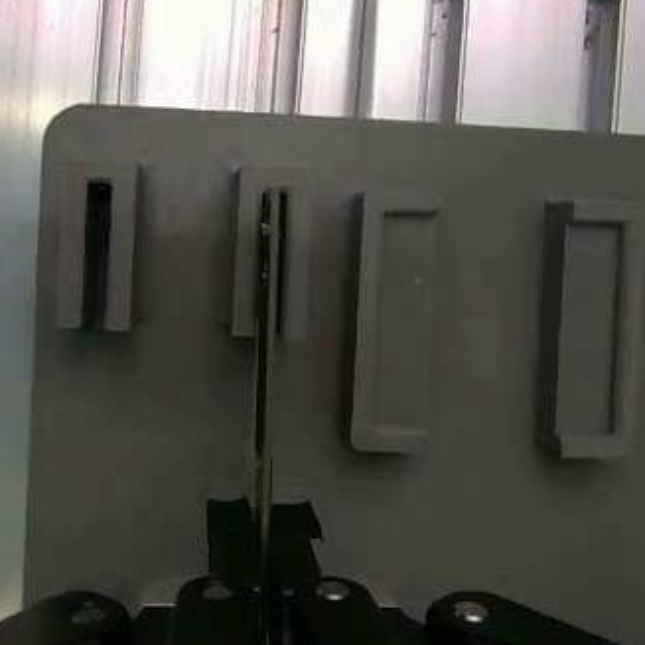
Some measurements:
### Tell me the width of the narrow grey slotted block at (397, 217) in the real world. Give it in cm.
1.7

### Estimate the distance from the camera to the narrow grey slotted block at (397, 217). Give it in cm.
17.4

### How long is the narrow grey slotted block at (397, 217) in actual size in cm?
5.7

